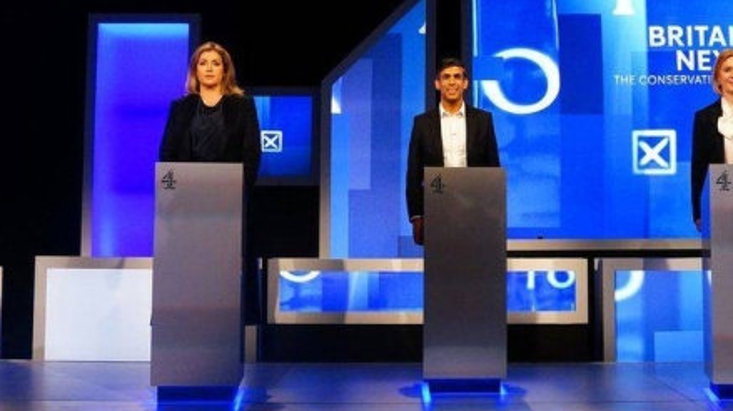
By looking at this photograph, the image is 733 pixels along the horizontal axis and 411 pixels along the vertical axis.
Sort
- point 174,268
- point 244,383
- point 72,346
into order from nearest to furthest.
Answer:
point 174,268 → point 244,383 → point 72,346

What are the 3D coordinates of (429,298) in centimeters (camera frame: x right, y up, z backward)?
(26, -38, -375)

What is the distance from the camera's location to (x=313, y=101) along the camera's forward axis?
5428 millimetres

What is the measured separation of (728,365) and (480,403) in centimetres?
98

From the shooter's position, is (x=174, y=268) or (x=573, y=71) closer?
(x=174, y=268)

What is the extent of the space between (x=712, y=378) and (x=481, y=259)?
39.4 inches

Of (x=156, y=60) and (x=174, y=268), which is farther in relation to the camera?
(x=156, y=60)

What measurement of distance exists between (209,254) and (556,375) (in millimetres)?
1945

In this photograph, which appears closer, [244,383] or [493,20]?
[244,383]

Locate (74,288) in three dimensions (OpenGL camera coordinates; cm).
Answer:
(-161, -46, -497)

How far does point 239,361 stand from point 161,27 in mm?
2543

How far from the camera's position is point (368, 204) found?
5.36 meters

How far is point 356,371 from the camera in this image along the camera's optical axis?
4.61 m

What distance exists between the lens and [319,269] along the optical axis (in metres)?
4.98

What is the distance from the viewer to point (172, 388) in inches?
140

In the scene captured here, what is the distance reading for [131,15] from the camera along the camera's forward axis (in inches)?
207

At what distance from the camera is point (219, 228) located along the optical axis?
136 inches

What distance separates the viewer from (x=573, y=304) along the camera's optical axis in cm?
510

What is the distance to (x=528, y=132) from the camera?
530 centimetres

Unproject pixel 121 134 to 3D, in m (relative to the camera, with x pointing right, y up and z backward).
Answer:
(-1.44, 0.42, -5.28)

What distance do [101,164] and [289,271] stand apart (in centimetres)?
131

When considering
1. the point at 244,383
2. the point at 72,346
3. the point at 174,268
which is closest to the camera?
the point at 174,268

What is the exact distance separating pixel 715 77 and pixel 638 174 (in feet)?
4.24
